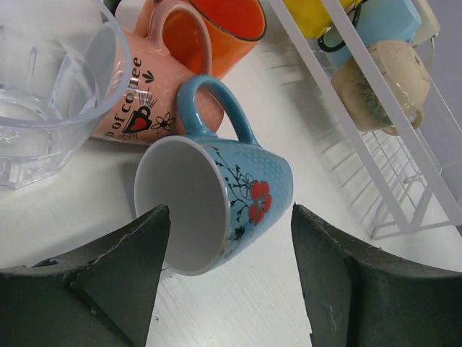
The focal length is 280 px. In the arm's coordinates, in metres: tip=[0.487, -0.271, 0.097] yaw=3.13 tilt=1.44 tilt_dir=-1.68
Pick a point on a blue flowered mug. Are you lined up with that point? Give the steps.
Blue flowered mug: at (225, 189)
Going straight down, the gripper lands at: (231, 210)
Error right in the image ≈ -0.011 m
Error up in the image ≈ 0.005 m
Image right, in the arm's axes = (cos(yaw), sin(yaw)) = (cos(3.13), sin(3.13)) = (-1.000, 0.012)
Image up, in the arm's axes = (-sin(yaw), cos(yaw)) = (-0.012, -1.000)
Move = error right × image right + error up × image up = -0.011 × (-1.000, 0.012) + 0.005 × (-0.012, -1.000) = (0.011, -0.005) m
New position = tip + move = (0.487, -0.271) + (0.011, -0.005) = (0.498, -0.276) m
Distance to move = √(0.011² + (-0.005)²) = 0.012 m
Lined up (within 0.02 m)? 0.012 < 0.02, so yes
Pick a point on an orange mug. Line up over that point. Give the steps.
Orange mug: at (143, 117)
Going straight down, the gripper lands at: (231, 210)
Error right in the image ≈ -0.050 m
Error up in the image ≈ 0.053 m
Image right, in the arm's axes = (cos(yaw), sin(yaw)) = (cos(3.13), sin(3.13)) = (-1.000, 0.012)
Image up, in the arm's axes = (-sin(yaw), cos(yaw)) = (-0.012, -1.000)
Move = error right × image right + error up × image up = -0.050 × (-1.000, 0.012) + 0.053 × (-0.012, -1.000) = (0.049, -0.054) m
New position = tip + move = (0.487, -0.271) + (0.049, -0.054) = (0.536, -0.325) m
Distance to move = √(0.049² + (-0.054)²) = 0.073 m
Lined up to begin with (within 0.02 m)? 0.073 ≥ 0.02, so no
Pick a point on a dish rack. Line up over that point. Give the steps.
Dish rack: at (400, 209)
Going straight down, the gripper lands at: (231, 210)
Error right in the image ≈ 0.267 m
Error up in the image ≈ 0.082 m
Image right, in the arm's axes = (cos(yaw), sin(yaw)) = (cos(3.13), sin(3.13)) = (-1.000, 0.012)
Image up, in the arm's axes = (-sin(yaw), cos(yaw)) = (-0.012, -1.000)
Move = error right × image right + error up × image up = 0.267 × (-1.000, 0.012) + 0.082 × (-0.012, -1.000) = (-0.268, -0.079) m
New position = tip + move = (0.487, -0.271) + (-0.268, -0.079) = (0.219, -0.350) m
Distance to move = √((-0.268)² + (-0.079)²) = 0.279 m
Lined up to begin with (within 0.02 m)? 0.279 ≥ 0.02, so no
